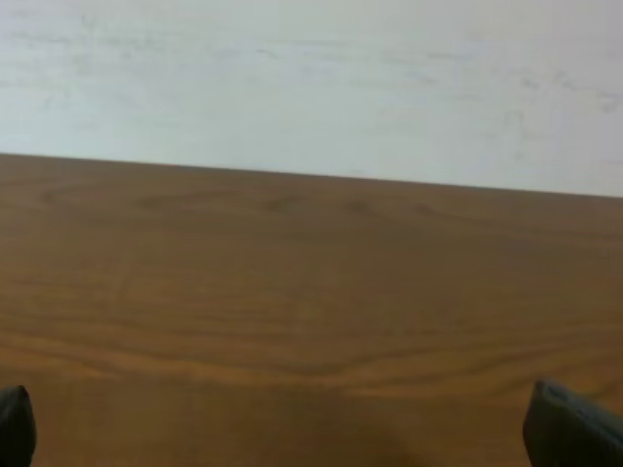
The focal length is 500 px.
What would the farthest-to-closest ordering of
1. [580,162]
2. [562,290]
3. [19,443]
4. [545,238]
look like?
1. [580,162]
2. [545,238]
3. [562,290]
4. [19,443]

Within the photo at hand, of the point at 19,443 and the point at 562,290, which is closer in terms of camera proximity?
the point at 19,443

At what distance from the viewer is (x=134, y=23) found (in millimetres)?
511

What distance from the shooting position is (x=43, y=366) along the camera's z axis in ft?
1.001

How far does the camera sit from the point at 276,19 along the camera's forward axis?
0.519 meters

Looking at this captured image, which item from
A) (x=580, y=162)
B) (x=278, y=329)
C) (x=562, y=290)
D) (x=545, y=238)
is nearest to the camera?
(x=278, y=329)

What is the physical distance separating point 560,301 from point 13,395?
17.36 inches

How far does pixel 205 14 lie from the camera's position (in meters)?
0.511

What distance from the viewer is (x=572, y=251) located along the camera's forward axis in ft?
1.687

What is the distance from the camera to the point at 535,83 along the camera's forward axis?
574 mm

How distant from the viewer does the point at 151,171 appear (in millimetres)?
574

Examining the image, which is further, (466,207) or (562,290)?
(466,207)

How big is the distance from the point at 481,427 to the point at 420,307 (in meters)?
0.115

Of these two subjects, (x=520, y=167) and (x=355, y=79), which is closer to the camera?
(x=355, y=79)

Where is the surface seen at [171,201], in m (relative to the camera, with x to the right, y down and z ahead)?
(-0.147, -0.034, 0.518)

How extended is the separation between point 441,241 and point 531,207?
0.533ft

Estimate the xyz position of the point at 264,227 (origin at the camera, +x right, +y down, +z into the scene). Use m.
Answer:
(-0.047, -0.006, 0.490)

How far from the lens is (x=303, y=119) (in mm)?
574

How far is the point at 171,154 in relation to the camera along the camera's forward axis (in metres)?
0.584

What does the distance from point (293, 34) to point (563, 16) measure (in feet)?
0.921

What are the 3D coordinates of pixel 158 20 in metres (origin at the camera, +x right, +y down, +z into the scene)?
(-0.160, -0.221, 0.511)

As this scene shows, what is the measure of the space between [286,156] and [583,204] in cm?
36.1

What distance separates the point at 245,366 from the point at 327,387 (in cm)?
5.5
